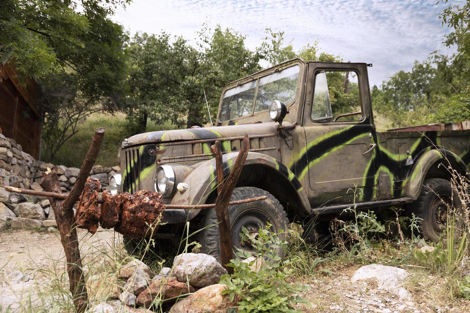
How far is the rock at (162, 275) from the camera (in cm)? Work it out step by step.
Edge pixels: (154, 281), (168, 267)
True size: about 14.1 cm
Size in pixels = sqrt((168 - 154)^2 + (281 - 267)^2) = 20 px
Focal length: about 410 px
Distance from the camera = focal length * true size / size in pixels = 410 * 14.1 / 20 = 289.1 cm
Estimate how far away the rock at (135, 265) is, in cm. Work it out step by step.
Edge pixels: (118, 273), (153, 273)
True size: about 25.5 cm
Size in pixels = 153 - 118 = 35 px
Distance from the camera = focal length * true size / size in pixels = 410 * 25.5 / 35 = 298.7 cm
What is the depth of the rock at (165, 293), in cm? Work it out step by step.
Edge pixels: (136, 304), (193, 287)
True size: about 40.5 cm
Size in pixels = sqrt((193 - 136)^2 + (304 - 287)^2) = 59 px
Distance from the camera = focal length * true size / size in pixels = 410 * 40.5 / 59 = 281.4 cm
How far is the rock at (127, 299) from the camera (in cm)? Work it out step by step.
Edge pixels: (118, 296), (135, 304)
True size: about 12.4 cm
Size in pixels = sqrt((135 - 118)^2 + (304 - 296)^2) = 19 px
Distance from the camera = focal length * true size / size in pixels = 410 * 12.4 / 19 = 267.6 cm
